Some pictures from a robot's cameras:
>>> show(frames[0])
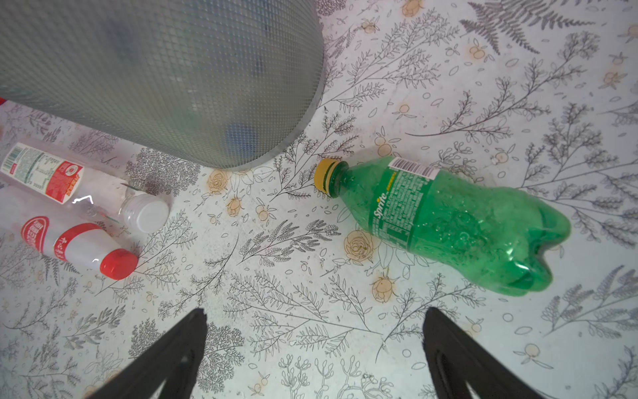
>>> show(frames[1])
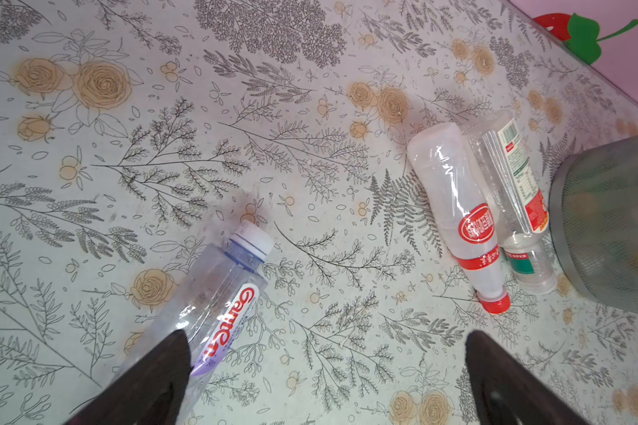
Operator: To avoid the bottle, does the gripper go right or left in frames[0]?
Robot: Left.
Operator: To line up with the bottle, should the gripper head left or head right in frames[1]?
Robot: Right.
